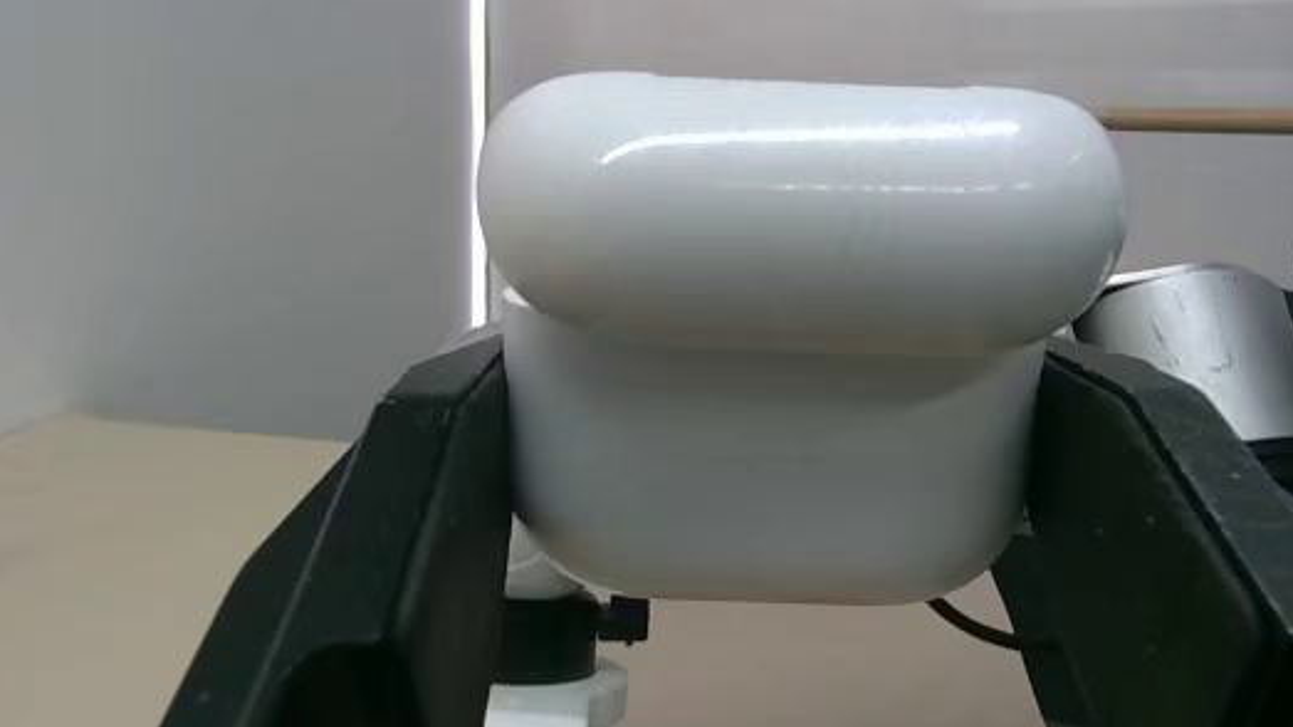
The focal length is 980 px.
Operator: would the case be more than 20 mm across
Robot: Yes.
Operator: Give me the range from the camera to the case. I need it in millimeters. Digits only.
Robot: 84
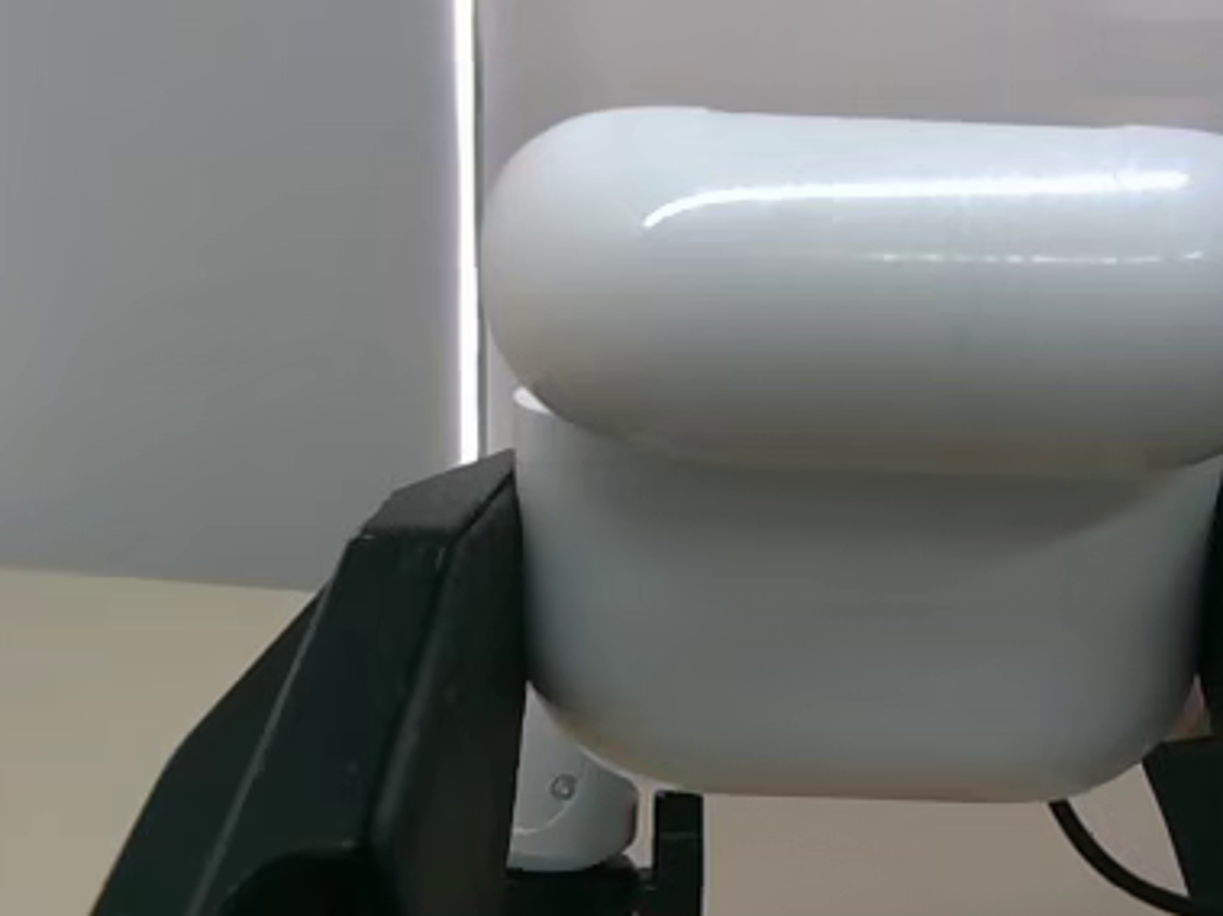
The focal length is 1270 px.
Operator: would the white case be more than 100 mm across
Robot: No.
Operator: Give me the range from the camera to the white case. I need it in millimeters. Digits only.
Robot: 85
